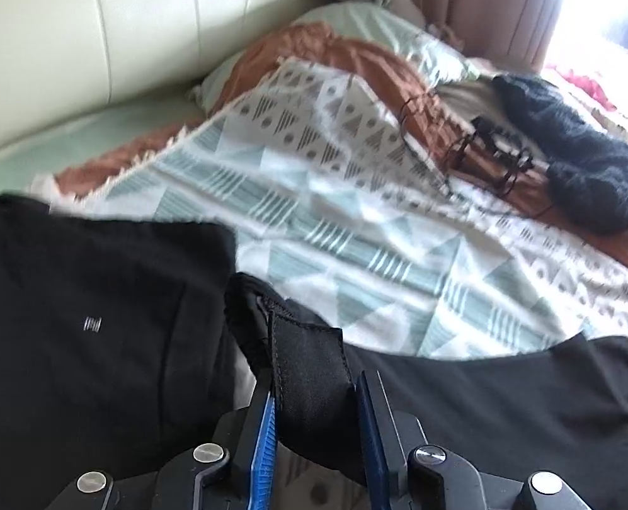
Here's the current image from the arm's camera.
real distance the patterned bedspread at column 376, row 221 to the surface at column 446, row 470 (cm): 45.1
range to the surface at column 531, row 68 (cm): 110.9
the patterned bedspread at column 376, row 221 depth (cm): 50.1
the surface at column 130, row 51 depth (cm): 54.4
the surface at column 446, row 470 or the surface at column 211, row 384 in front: surface at column 446, row 470
